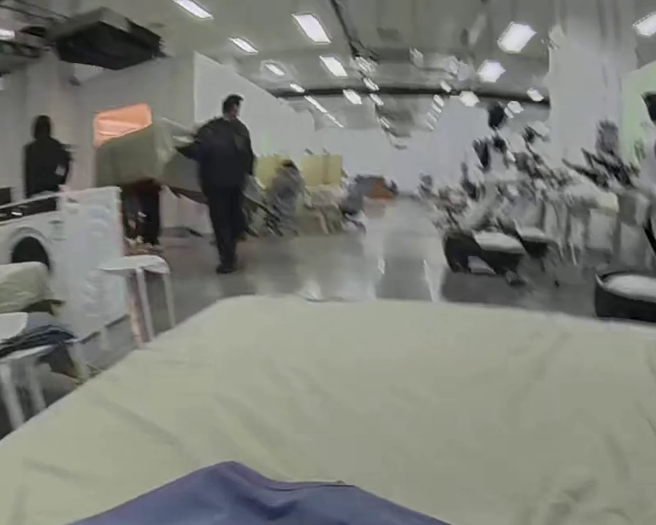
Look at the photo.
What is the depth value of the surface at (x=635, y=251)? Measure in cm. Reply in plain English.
From the viewpoint of this photo, the surface at (x=635, y=251) is 415.5 centimeters away.
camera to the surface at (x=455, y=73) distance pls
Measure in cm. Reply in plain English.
The estimated depth of the surface at (x=455, y=73) from the camera is 790.5 centimeters.
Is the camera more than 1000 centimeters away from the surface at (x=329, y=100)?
no
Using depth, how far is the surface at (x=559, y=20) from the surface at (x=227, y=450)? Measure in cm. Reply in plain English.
The straight-line distance between the surface at (x=559, y=20) and the surface at (x=227, y=450) is 713.4 centimeters.
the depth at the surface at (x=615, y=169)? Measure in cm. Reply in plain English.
In camera coordinates, the surface at (x=615, y=169) has a depth of 228.8 centimeters.
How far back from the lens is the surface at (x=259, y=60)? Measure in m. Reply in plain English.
From the viewpoint of this photo, the surface at (x=259, y=60) is 8.190 meters away.
